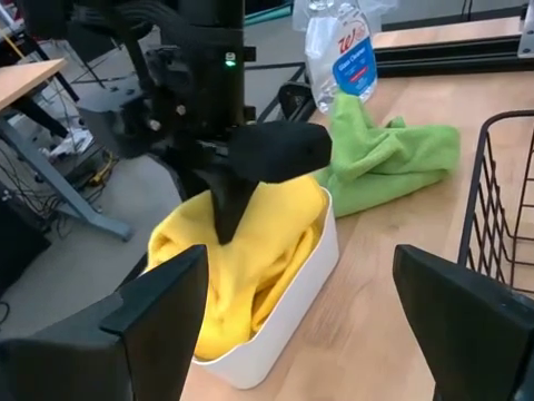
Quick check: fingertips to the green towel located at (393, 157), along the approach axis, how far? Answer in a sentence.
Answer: The gripper's remaining advance to be level with the green towel located at (393, 157) is 29.6 cm.
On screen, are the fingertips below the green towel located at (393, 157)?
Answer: Yes.
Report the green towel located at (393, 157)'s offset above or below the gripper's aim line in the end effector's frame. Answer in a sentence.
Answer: The up/down move of the end effector in its own frame that lines it up with the green towel located at (393, 157) is 3.3 cm down.
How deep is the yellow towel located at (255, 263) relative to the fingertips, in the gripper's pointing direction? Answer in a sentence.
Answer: Ignoring sideways offset, the yellow towel located at (255, 263) is ahead of the fingertips along the gripper's axis by 18.5 cm.
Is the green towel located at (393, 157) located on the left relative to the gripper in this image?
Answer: no
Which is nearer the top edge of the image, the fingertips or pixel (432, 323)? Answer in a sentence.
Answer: The fingertips are nearer the top of the image than pixel (432, 323).
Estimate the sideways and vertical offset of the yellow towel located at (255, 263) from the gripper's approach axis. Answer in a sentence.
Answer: The in-plane displacement from the gripper axis to the yellow towel located at (255, 263) amounts to 2.3 cm left and 10.3 cm down.
